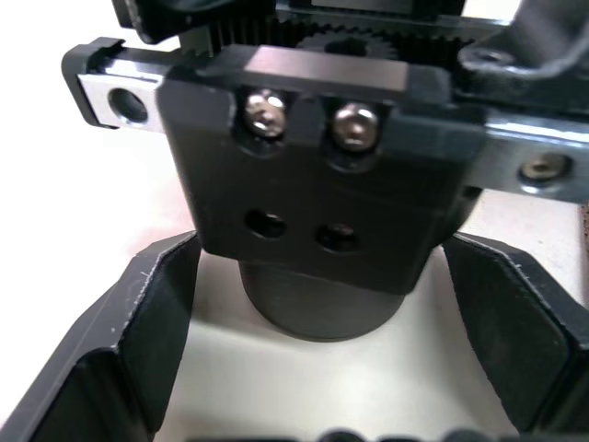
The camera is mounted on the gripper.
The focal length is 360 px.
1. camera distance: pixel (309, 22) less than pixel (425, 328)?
Yes
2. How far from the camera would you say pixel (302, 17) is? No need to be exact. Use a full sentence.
Pixel (302, 17) is at a depth of 6 centimetres.
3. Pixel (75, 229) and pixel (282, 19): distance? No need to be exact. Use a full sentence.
The distance from pixel (75, 229) to pixel (282, 19) is 9 centimetres.
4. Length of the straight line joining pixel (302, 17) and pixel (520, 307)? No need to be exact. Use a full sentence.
The distance from pixel (302, 17) to pixel (520, 307) is 6 centimetres.
